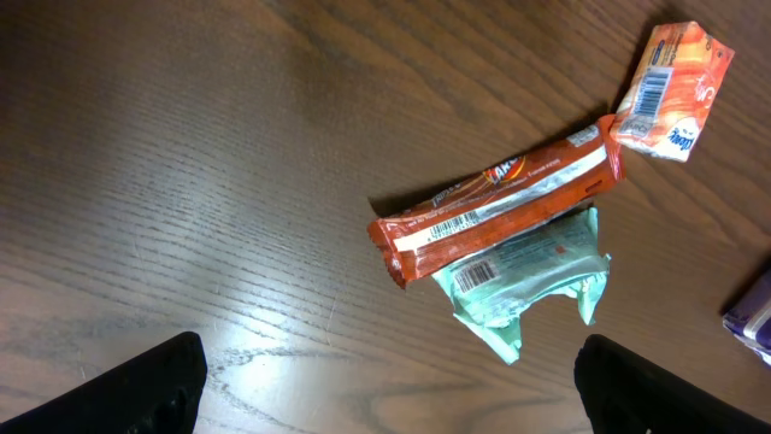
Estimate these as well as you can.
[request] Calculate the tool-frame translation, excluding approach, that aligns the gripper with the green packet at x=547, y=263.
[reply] 3.9 inches to the right, then 2.4 inches down
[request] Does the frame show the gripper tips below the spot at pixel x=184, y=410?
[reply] no
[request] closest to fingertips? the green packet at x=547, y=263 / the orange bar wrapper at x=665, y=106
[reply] the green packet
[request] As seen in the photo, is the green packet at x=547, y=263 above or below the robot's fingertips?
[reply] above
